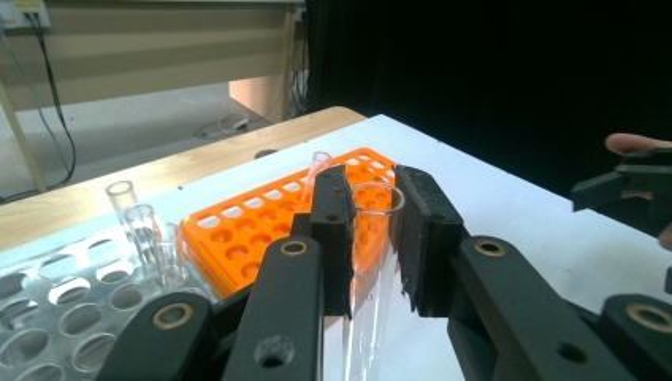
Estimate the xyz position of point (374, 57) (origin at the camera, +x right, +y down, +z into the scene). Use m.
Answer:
(0.161, -0.542, 1.407)

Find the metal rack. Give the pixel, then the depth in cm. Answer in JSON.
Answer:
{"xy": [56, 310], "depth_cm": 18.2}

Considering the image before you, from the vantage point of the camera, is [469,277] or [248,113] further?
[248,113]

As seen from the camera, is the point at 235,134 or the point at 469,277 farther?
the point at 235,134

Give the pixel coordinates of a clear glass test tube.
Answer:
(373, 262)

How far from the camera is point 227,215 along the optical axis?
0.307 meters

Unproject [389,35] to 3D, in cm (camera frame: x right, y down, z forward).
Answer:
(20.5, -59.3, 131.7)

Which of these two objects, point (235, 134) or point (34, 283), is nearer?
point (34, 283)

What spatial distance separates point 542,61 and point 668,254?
71.1 centimetres

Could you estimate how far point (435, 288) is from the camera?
0.084 meters

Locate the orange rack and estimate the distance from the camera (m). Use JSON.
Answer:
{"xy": [262, 230], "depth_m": 0.288}

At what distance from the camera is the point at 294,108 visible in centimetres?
193.0

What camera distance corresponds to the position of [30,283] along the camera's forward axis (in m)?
0.193

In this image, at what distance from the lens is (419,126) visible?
1327mm

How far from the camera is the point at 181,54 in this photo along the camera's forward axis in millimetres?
1461

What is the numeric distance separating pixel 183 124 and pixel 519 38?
1.684m

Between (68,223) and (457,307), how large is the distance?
16.28 inches

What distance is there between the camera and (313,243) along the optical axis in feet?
0.249

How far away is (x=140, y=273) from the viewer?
208 mm

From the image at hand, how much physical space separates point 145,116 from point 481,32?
1788 millimetres
